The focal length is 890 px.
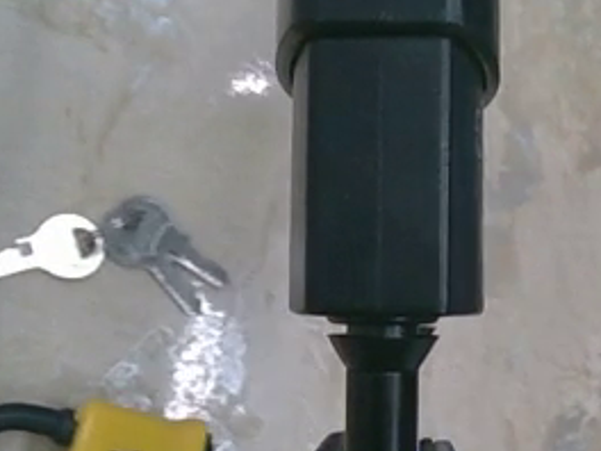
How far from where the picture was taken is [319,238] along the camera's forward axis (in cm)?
9.7

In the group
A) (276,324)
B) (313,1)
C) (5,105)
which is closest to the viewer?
(313,1)

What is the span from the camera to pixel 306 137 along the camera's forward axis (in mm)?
99

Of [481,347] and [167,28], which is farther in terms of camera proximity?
[481,347]

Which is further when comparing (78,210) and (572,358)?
(572,358)

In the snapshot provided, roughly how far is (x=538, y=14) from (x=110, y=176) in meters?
0.188

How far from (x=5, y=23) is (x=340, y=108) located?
20.5cm

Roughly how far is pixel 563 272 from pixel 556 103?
70 millimetres

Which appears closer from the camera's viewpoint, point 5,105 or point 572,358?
point 5,105

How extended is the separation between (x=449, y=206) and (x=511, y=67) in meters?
0.273

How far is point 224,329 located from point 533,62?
6.68 inches

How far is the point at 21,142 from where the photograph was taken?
10.74 inches

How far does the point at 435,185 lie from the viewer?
95 mm

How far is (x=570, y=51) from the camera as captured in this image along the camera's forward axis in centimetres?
36.7

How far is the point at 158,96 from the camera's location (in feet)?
0.957

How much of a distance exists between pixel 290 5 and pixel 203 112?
0.197 m

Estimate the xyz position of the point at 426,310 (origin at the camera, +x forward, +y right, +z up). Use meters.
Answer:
(0.094, 0.014, -0.009)

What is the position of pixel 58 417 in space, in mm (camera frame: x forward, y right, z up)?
(251, -65, -53)

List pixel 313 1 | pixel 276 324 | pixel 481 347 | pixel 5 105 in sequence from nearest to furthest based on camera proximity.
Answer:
pixel 313 1 → pixel 5 105 → pixel 276 324 → pixel 481 347

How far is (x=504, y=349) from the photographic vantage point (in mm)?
330

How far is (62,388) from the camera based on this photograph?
26.6cm

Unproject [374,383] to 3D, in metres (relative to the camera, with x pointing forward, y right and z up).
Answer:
(0.101, 0.009, -0.018)

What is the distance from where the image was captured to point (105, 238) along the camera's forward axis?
27.6 cm
